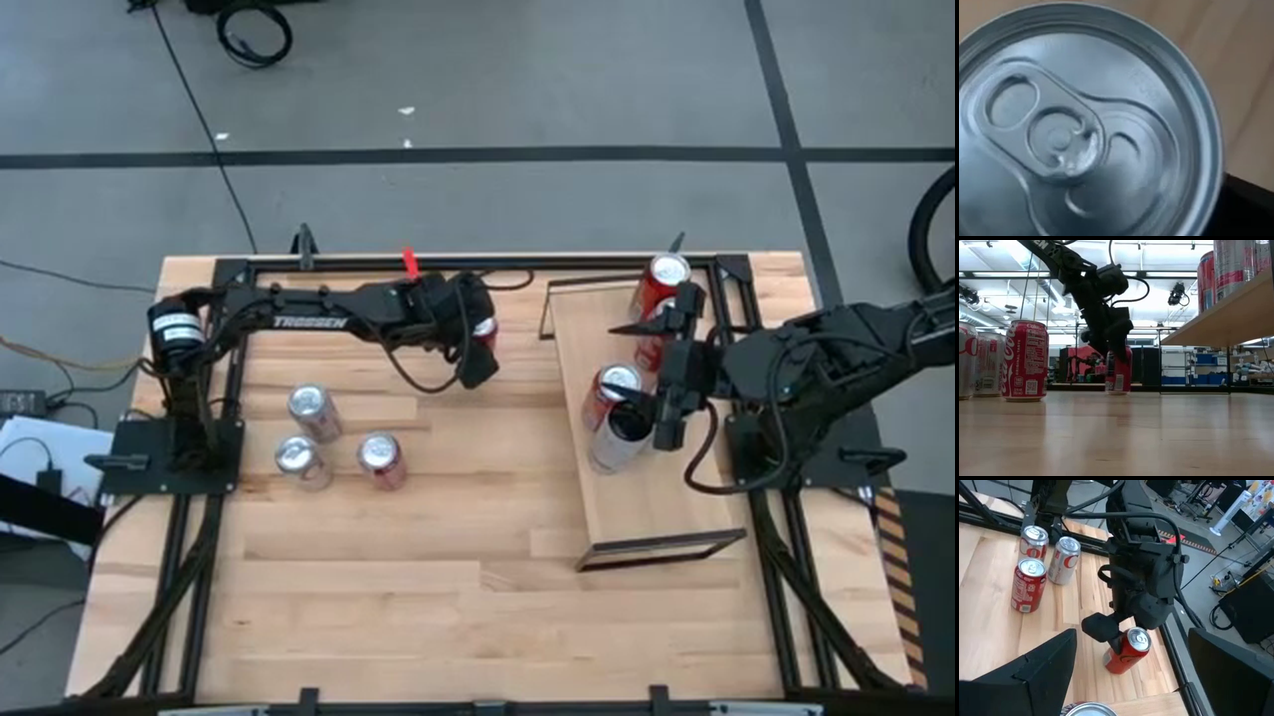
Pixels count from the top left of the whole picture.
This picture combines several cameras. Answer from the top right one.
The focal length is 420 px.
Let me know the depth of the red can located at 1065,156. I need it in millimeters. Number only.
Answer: 80
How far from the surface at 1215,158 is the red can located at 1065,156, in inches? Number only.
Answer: 1
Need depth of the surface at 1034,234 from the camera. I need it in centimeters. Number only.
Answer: 8
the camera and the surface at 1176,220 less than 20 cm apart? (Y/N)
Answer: Y.
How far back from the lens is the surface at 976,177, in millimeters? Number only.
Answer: 77
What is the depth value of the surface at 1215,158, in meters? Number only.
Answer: 0.08
